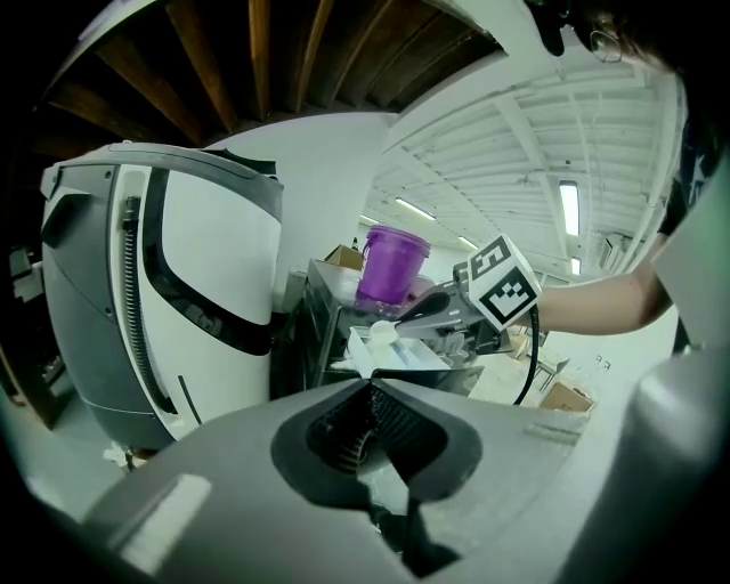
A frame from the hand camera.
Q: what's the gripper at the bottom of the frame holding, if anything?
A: It looks like something pale or clear is between the black fingers, but I can't make out what it is.
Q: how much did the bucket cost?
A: I can't tell its price from a photo.
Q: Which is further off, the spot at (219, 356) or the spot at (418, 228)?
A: the spot at (418, 228)
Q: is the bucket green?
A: No, it's purple.
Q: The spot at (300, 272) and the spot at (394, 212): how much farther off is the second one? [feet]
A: 11.7 feet
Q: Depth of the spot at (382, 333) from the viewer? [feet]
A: 0.9 feet
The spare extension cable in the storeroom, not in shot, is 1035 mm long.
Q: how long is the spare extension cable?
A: The spare extension cable is 1035 mm long.
